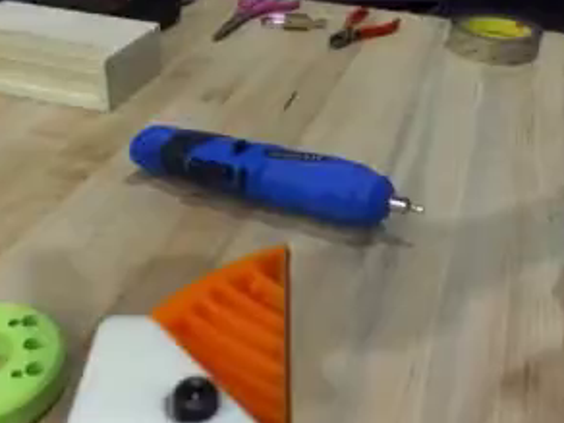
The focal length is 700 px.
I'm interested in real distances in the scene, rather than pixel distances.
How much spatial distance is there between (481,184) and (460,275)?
0.13 meters

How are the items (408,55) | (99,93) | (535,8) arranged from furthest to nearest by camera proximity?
(535,8), (408,55), (99,93)

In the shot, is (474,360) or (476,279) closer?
(474,360)

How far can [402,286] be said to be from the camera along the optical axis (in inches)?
17.79

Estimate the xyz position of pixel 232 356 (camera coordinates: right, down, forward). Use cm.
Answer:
(-1.1, 3.2, 15.6)

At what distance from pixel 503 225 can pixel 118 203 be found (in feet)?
0.93

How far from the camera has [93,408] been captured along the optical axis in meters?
0.13

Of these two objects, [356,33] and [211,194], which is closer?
[211,194]

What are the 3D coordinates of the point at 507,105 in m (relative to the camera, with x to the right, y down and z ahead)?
(0.225, -0.106, 0.705)

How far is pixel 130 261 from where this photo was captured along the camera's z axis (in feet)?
1.52

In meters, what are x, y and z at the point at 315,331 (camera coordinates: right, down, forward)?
(0.020, 0.071, 0.413)

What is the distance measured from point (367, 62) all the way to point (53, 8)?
342 millimetres

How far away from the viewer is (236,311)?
16.8 centimetres

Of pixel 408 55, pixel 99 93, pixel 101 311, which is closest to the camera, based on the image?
pixel 101 311

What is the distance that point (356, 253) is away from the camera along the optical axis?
0.48 meters

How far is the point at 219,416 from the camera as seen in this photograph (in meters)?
0.13

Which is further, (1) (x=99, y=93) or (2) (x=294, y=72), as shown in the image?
(2) (x=294, y=72)

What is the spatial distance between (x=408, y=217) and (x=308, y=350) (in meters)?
0.17

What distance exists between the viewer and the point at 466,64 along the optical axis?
0.79m

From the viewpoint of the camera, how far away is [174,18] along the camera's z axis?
2.841 feet

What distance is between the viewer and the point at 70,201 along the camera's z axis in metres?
0.52

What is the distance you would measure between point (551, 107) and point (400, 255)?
32.1cm

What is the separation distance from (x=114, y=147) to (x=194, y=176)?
0.338 ft
